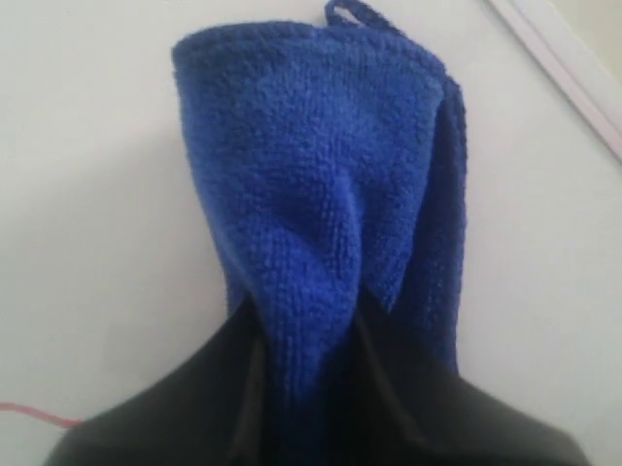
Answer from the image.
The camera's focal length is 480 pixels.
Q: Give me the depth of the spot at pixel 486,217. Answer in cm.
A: 14.5 centimetres
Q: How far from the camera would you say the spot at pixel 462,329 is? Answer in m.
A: 0.142 metres
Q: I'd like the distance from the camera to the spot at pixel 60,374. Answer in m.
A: 0.131 metres
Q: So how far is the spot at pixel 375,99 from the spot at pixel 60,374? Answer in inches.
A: 4.3 inches
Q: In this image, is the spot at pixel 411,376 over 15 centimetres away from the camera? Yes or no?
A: no
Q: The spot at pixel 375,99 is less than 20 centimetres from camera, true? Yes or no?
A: yes
